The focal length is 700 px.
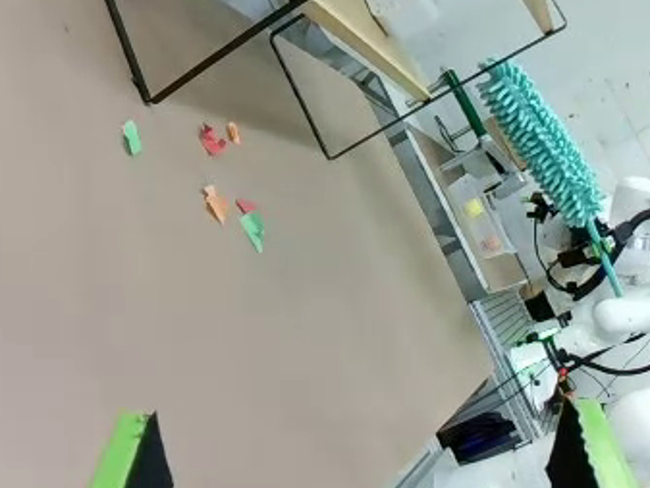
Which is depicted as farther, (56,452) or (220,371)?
(220,371)

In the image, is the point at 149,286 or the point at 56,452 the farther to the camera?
the point at 149,286

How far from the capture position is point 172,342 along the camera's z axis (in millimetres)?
443

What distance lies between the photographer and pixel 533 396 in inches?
82.56

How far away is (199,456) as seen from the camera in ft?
1.350

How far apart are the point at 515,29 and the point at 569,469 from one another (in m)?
3.945

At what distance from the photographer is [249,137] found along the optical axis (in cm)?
72.5

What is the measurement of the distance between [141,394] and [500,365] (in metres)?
1.865

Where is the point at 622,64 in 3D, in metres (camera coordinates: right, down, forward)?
(1.663, -0.994, 3.579)

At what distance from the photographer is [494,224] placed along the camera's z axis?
243.8 centimetres

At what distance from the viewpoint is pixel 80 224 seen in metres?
0.413

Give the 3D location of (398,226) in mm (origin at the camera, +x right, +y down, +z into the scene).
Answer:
(113, -27, 1077)

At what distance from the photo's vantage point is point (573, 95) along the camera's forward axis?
3.701 metres

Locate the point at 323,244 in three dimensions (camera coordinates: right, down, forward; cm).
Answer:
(-0.2, 0.0, 76.8)

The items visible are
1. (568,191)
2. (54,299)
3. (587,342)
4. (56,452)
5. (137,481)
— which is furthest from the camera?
(587,342)

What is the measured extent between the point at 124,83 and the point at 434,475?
814 mm

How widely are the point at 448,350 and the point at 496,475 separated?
0.215 metres

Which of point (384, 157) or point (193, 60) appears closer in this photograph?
point (193, 60)

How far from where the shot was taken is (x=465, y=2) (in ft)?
11.089

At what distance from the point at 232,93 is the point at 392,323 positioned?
332mm

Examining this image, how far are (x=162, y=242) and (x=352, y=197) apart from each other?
1.558ft

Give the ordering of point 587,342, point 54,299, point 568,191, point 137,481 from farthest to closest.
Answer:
point 587,342 > point 568,191 > point 54,299 > point 137,481

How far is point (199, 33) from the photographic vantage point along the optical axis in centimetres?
73.9
